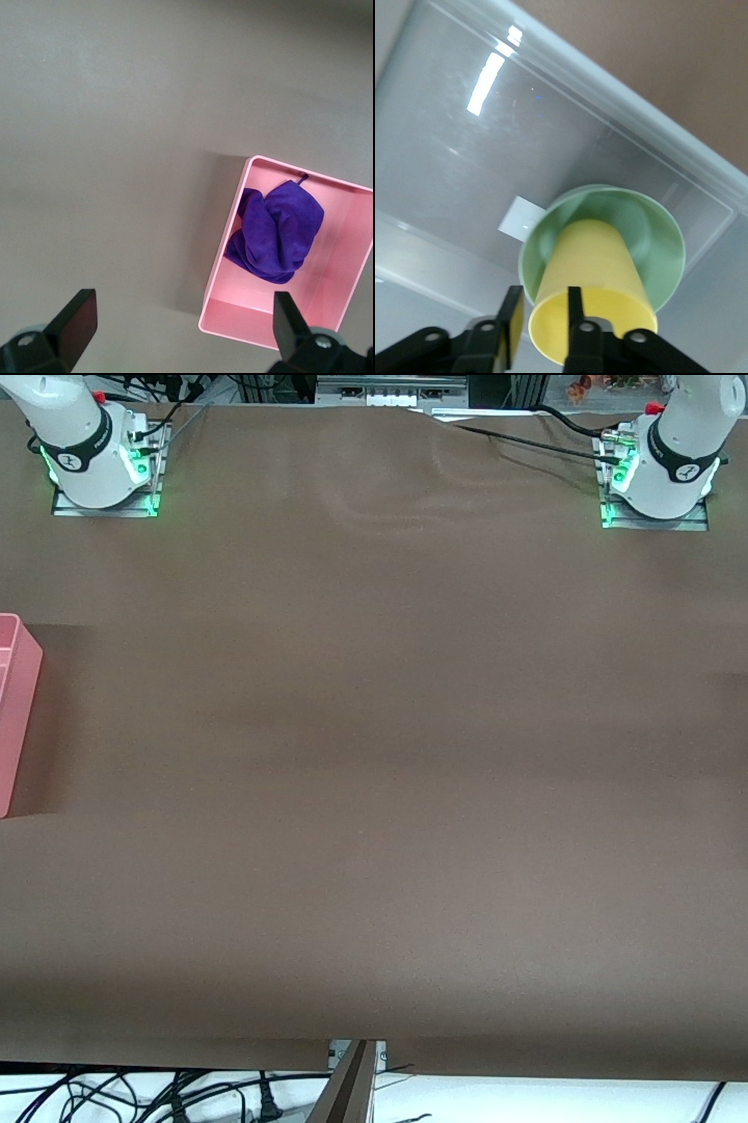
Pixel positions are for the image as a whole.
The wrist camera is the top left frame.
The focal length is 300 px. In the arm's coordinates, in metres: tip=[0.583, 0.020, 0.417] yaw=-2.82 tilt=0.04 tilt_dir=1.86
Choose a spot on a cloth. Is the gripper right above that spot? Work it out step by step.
Cloth: pixel (276, 233)
Spot straight below the gripper: (200, 185)
Error right in the image ≈ 0.141 m
Error up in the image ≈ -0.086 m
Image right, in the arm's axes = (cos(yaw), sin(yaw)) = (cos(-2.82), sin(-2.82)) = (-0.949, -0.316)
Image up, in the arm's axes = (-sin(yaw), cos(yaw)) = (0.316, -0.949)
Move = error right × image right + error up × image up = 0.141 × (-0.949, -0.316) + (-0.086) × (0.316, -0.949) = (-0.161, 0.037) m
New position = tip + move = (0.583, 0.020) + (-0.161, 0.037) = (0.422, 0.057) m
Length of the move = √((-0.161)² + 0.037²) = 0.165 m
Lined up (within 0.02 m)? 0.165 ≥ 0.02, so no
